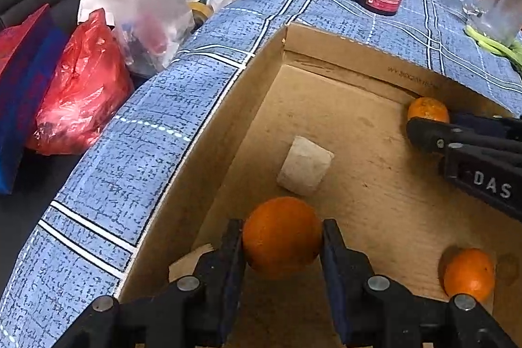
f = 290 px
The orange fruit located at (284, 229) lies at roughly 9.8 centimetres from the camera.
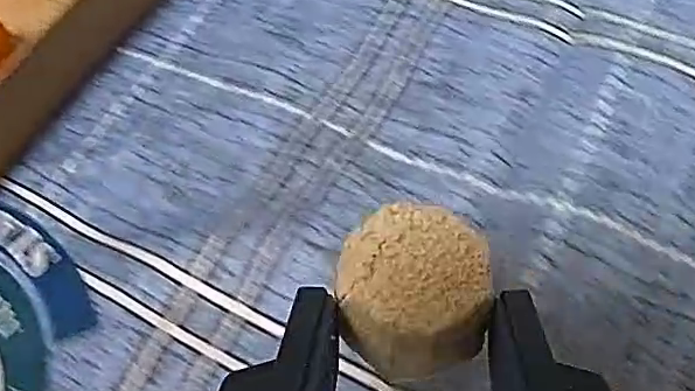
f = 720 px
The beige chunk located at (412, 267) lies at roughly 11.8 centimetres from the camera.
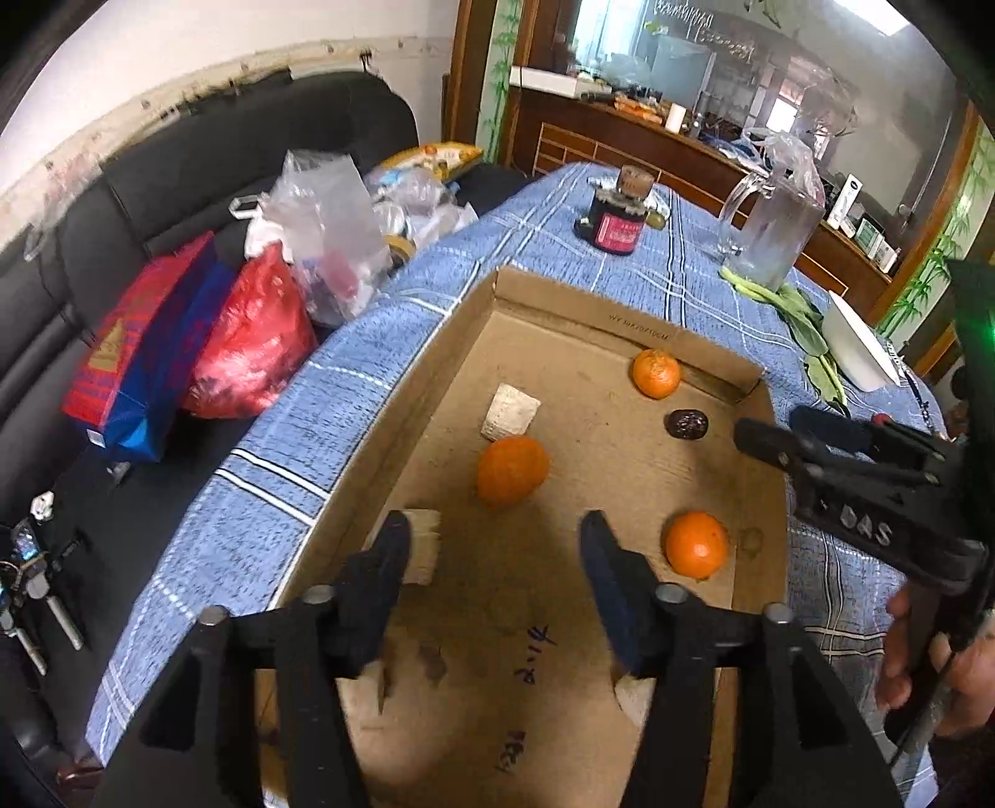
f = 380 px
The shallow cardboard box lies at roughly 16.0 centimetres from the camera.
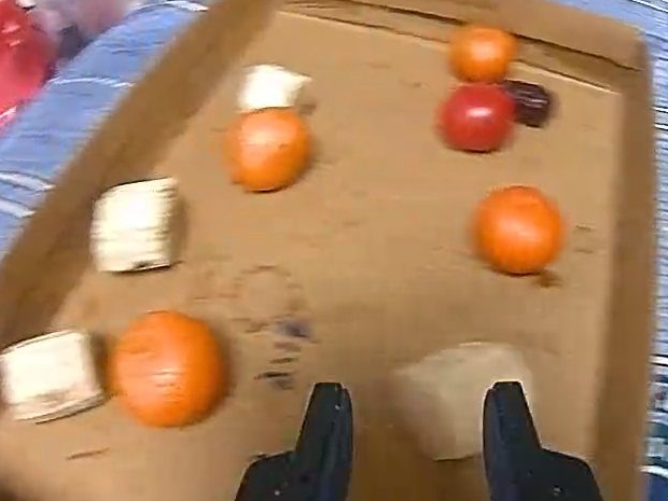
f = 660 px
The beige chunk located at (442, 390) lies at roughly 18.1 centimetres from the camera.
